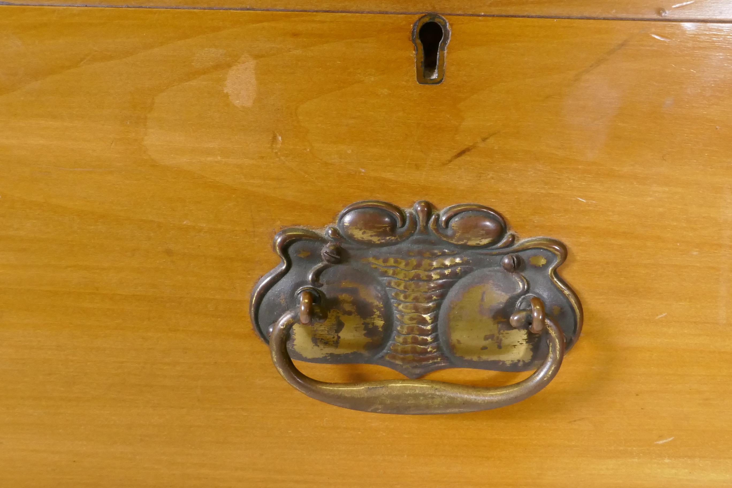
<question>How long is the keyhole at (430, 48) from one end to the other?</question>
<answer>Roughly 1.9 cm at its longest.</answer>
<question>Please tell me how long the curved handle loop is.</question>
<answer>Best guess, 7.9 cm.</answer>
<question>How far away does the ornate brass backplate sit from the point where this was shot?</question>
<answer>It's roughly 21.3 cm from the lens.</answer>
